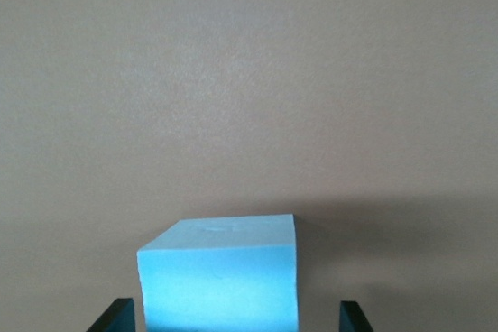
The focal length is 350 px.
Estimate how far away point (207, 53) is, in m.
0.180
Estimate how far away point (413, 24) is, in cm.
17.4
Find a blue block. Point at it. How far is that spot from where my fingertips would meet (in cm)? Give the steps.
Where the fingertips would meet: pixel (240, 308), depth: about 16.4 cm
Blue block: pixel (219, 276), depth: about 12.5 cm
Ahead = object depth - fingertip depth = 12.5 - 16.4 = -3.9 cm
Right of the fingertips: about -0.5 cm
Down from the fingertips: about -2.5 cm
Total distance = sqrt(ahead^2 + right^2 + down^2) = sqrt((-3.9)^2 + (-0.5)^2 + (-2.5)^2) = 4.7 cm
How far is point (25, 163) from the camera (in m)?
0.190
